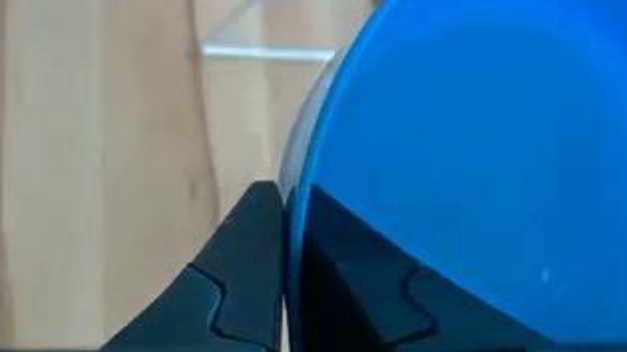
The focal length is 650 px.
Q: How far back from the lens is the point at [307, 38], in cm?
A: About 36.1 centimeters.
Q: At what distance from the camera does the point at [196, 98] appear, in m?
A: About 0.325 meters.
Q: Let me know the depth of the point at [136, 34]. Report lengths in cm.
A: About 31.4 centimeters.
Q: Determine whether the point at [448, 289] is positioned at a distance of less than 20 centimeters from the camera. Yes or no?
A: Yes.
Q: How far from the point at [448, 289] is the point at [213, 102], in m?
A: About 0.269 meters.
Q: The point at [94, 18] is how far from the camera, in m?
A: About 0.305 meters.
